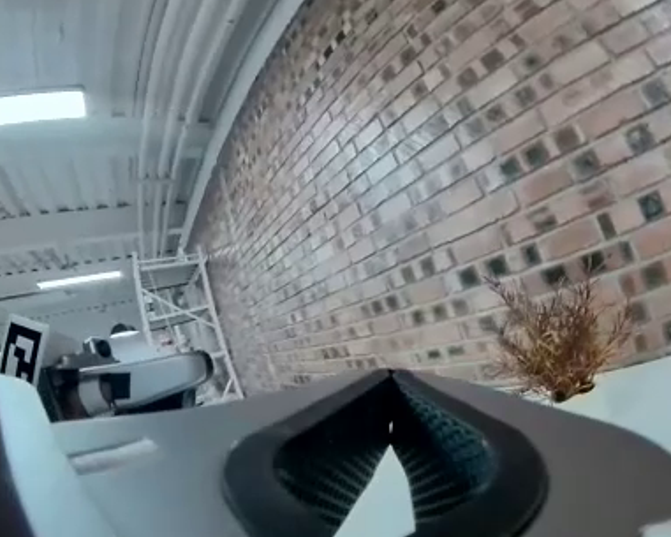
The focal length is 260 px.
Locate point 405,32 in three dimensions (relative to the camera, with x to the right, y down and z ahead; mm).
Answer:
(164, -651, 555)

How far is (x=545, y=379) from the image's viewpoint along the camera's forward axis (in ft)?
0.96

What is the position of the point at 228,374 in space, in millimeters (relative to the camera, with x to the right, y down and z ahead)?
(-993, 956, 2367)

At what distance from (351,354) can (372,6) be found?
1.21m

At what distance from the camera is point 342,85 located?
77.7cm

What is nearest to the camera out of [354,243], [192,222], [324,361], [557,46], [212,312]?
[557,46]

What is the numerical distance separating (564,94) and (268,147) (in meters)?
1.20

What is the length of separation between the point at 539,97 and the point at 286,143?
97.5cm

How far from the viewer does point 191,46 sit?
1069 millimetres

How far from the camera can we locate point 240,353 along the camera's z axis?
2.08m

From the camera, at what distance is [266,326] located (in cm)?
154.8

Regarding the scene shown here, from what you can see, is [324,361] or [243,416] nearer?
[243,416]

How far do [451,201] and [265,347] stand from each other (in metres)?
1.44

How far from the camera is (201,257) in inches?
96.41

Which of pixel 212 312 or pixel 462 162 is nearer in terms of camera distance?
pixel 462 162

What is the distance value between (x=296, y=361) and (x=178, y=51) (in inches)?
79.04

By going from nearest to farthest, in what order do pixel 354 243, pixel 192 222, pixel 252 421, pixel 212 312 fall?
1. pixel 252 421
2. pixel 354 243
3. pixel 212 312
4. pixel 192 222

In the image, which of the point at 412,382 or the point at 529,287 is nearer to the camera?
the point at 412,382

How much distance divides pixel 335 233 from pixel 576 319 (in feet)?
2.49

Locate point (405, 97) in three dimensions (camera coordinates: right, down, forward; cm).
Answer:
(17.2, -45.5, 60.4)

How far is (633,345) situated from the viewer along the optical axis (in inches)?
11.99

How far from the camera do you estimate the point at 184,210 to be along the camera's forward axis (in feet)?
10.47

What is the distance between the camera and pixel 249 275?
162.0 centimetres
